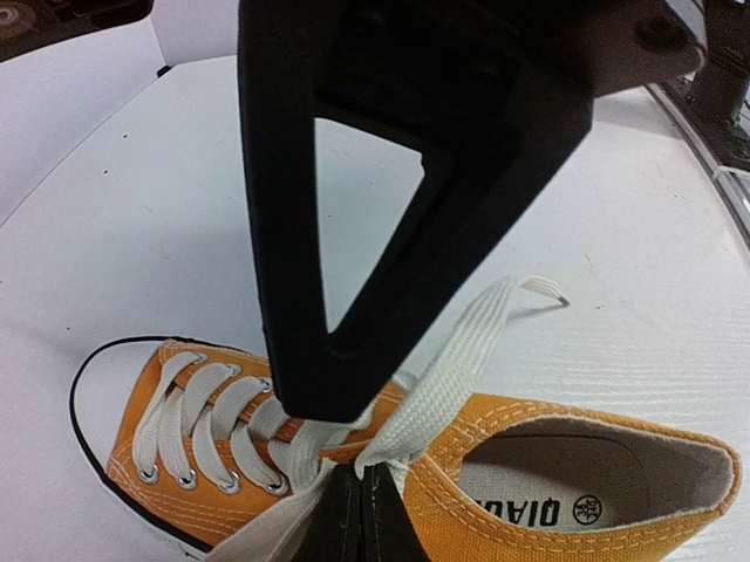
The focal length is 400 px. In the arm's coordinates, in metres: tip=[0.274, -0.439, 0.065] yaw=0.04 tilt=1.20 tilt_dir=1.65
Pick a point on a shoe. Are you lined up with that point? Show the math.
Shoe: pixel (185, 432)
Going straight down, the gripper lands at: (365, 475)
Offset right in the image ≈ -0.063 m
Offset up in the image ≈ 0.017 m
Image right, in the arm's axes = (cos(yaw), sin(yaw)) = (cos(0.04), sin(0.04)) = (0.999, 0.040)
Image up, in the arm's axes = (-sin(yaw), cos(yaw)) = (-0.040, 0.999)
Move = offset right · image right + offset up · image up = -0.063 · (0.999, 0.040) + 0.017 · (-0.040, 0.999) = (-0.064, 0.014) m
Target = tip + move = (0.274, -0.439) + (-0.064, 0.014) = (0.210, -0.425) m
Distance to move = √((-0.064)² + 0.014²) = 0.066 m
Lined up (within 0.02 m)? 0.066 ≥ 0.02, so no
